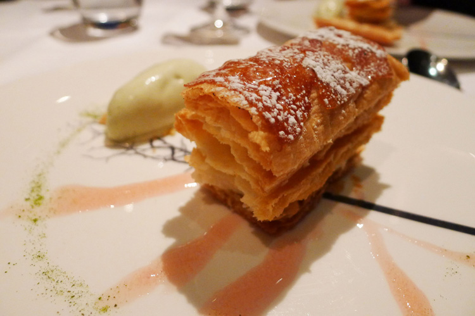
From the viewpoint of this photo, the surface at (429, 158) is 199 mm away.
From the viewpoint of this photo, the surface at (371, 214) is 176 mm away.
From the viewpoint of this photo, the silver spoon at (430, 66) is 267 mm away.
